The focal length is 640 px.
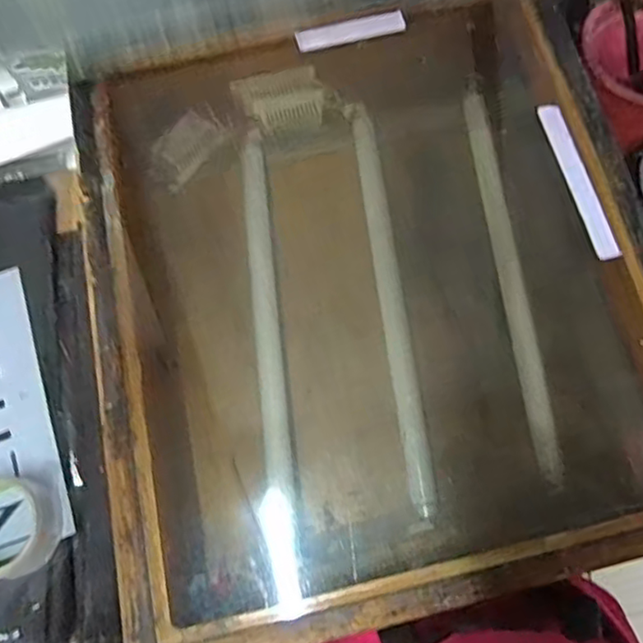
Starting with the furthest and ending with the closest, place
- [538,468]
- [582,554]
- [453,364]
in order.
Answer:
[453,364]
[538,468]
[582,554]

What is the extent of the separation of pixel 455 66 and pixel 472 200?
0.158 metres

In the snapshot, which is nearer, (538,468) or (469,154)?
(538,468)

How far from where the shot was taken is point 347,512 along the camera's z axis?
1.977 feet

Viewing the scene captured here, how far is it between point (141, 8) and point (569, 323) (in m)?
0.627

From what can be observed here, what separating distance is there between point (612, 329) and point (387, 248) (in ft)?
0.836

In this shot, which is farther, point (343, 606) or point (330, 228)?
point (330, 228)

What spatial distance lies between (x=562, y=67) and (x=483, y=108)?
10.2 cm

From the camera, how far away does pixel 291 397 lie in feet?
2.132

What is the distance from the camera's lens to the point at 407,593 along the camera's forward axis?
0.479 metres

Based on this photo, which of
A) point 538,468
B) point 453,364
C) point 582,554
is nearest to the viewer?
point 582,554

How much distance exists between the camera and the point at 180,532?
61.4cm

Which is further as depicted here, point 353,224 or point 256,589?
point 353,224

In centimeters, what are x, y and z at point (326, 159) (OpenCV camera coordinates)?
(0.6, -18.6, 73.1)

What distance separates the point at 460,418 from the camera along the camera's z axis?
25.14 inches

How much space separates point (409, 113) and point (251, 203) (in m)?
0.215

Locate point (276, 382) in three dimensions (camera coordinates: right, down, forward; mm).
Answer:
(-44, 60, 633)

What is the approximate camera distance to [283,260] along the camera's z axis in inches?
27.95

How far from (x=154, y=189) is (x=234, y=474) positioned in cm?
33.9

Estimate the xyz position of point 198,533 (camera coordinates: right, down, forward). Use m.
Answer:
(-0.118, 0.204, 0.622)

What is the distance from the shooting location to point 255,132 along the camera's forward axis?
726 millimetres

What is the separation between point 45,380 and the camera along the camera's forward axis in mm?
688

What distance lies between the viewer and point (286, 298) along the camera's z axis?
2.303ft
